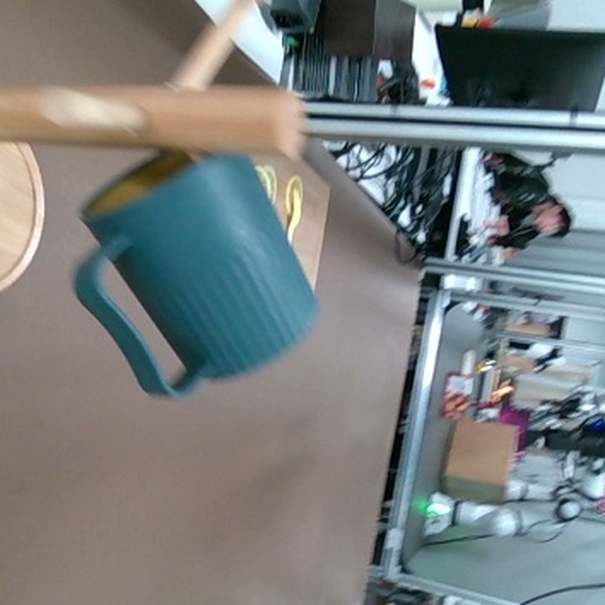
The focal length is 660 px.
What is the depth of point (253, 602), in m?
1.164
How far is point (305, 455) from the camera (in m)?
1.291
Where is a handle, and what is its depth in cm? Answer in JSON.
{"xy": [91, 293], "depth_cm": 27.7}
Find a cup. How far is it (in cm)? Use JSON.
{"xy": [188, 229], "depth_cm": 27.3}
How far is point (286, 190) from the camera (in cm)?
93.2
